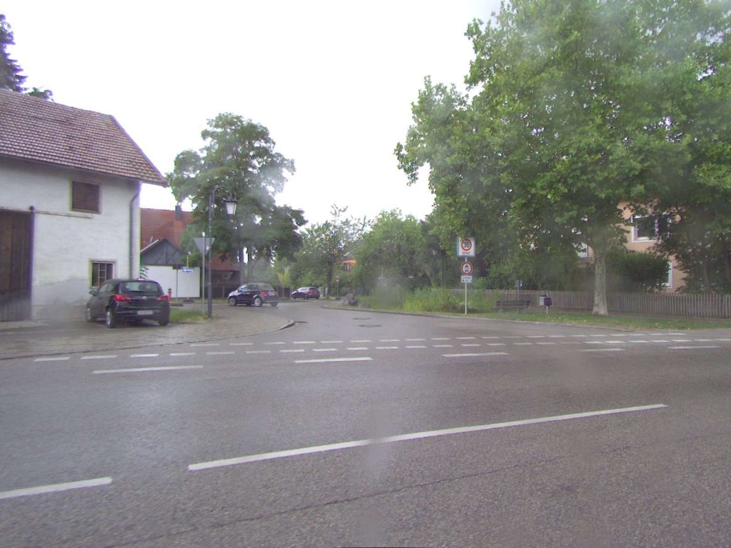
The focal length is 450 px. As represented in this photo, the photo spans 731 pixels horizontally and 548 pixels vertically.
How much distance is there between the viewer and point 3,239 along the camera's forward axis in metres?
15.4

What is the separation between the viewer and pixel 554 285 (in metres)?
26.3

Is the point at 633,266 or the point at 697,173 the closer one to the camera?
the point at 697,173

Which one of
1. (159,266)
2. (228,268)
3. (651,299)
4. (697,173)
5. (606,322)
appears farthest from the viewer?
(228,268)

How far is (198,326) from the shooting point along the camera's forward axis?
12.7 metres

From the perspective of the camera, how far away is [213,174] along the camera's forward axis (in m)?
33.2

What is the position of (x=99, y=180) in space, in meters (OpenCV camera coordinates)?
(-10.09, -3.41, 17.56)

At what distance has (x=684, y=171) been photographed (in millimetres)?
13924

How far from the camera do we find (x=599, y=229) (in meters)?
15.1

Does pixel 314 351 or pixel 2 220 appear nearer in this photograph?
pixel 314 351

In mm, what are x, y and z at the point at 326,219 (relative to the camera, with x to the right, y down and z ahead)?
(-3762, -5138, 44467)

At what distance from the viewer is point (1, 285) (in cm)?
1533

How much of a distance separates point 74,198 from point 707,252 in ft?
88.3

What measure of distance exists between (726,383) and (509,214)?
995cm

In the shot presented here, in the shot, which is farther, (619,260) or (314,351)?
(619,260)

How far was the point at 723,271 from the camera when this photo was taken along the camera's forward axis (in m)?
19.2

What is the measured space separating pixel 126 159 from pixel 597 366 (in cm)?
1825

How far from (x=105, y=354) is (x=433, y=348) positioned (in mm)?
6111

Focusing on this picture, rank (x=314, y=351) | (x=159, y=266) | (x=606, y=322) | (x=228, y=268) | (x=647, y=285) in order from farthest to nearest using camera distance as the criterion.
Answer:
(x=228, y=268), (x=159, y=266), (x=647, y=285), (x=606, y=322), (x=314, y=351)

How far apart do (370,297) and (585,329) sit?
17.3 metres

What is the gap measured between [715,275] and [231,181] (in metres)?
30.7

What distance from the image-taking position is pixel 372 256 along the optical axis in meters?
54.2

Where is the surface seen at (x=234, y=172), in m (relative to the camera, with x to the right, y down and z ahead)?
(-9.95, -7.44, 34.78)
